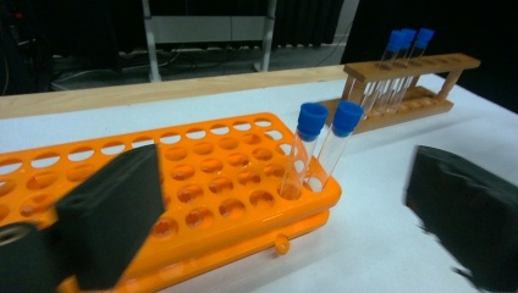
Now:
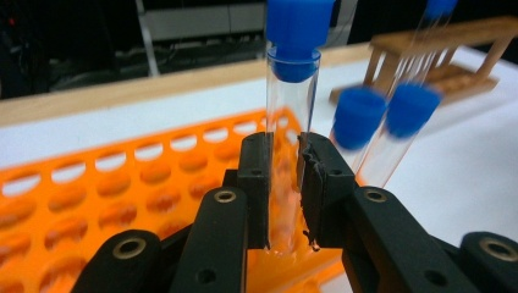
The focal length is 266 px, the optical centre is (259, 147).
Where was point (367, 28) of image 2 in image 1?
[359, 47]
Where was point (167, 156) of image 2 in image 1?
[184, 143]
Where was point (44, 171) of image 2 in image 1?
[96, 147]
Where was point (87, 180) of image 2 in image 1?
[126, 155]
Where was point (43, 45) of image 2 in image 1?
[48, 40]
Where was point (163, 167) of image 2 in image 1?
[180, 151]
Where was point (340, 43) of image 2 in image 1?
[334, 58]
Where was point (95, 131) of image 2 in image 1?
[119, 123]
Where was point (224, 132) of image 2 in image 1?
[225, 128]
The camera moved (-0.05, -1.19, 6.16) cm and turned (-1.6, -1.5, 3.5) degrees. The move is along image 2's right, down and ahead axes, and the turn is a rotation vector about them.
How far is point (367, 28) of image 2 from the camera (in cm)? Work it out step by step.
In image 1: (359, 47)
Lens distortion: small
Corrected for the turn = (359, 47) rotated by (1.6, 1.5, -3.5) degrees = (362, 31)
Shift in x = 362 - 367 = -5 px, too small to triangulate
Depth ≈ 134.0 cm
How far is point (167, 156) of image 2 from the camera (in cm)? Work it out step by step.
In image 1: (184, 143)
Lens distortion: small
Corrected for the turn = (184, 143) rotated by (1.6, 1.5, -3.5) degrees = (191, 140)
Shift in x = 191 - 167 = 24 px
Pixels from centre = 191 - 259 = -68 px
Depth = (focal length · move right - pixels from centre · move ahead) / shift = (266 · (-0.05) - (-68) · 6.16) / 24 = (-13.3 - (-418.88)) / 24 = 405.58 / 24 = 16.9 cm
